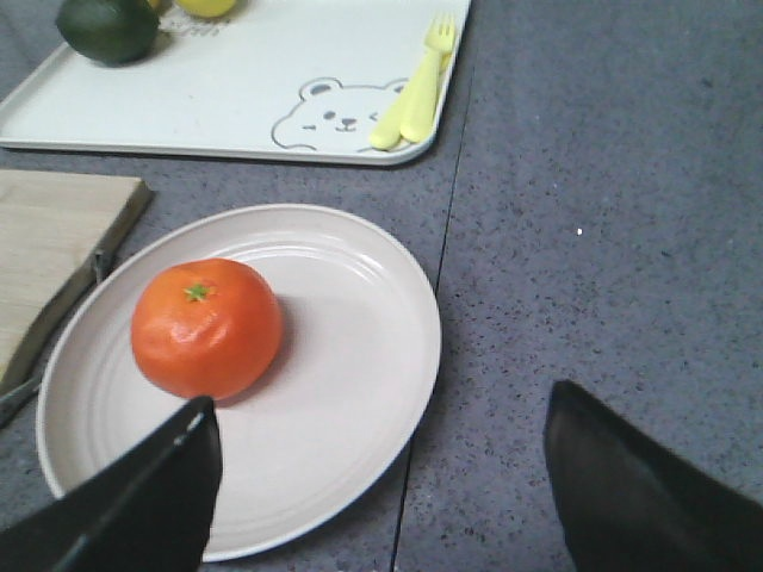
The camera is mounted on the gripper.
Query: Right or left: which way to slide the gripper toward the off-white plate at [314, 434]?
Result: Left
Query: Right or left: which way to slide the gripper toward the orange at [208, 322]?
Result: Left
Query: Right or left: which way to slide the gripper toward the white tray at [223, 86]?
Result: Left
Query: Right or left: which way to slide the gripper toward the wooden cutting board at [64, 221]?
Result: Left
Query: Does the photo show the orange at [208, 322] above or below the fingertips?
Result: Above
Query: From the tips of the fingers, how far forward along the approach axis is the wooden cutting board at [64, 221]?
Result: 27.6 cm
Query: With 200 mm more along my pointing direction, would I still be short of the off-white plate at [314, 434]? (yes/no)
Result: No
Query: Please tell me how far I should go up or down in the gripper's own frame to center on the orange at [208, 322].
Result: Down by 4.5 cm
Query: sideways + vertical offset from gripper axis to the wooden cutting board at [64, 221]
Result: Left by 21.0 cm, down by 3.4 cm
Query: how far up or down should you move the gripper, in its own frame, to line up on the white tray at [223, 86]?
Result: Up by 4.3 cm
